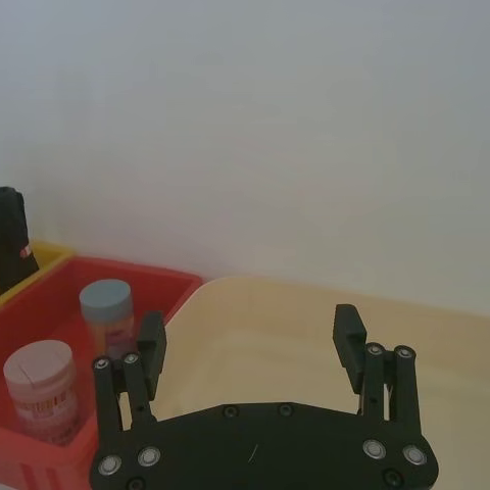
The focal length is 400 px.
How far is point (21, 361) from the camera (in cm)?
30.3
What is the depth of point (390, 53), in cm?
31.6
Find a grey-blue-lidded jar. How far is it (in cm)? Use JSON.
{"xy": [105, 300], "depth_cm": 38.0}
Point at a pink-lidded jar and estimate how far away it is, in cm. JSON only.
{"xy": [40, 372], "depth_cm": 29.6}
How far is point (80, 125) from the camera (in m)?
0.446
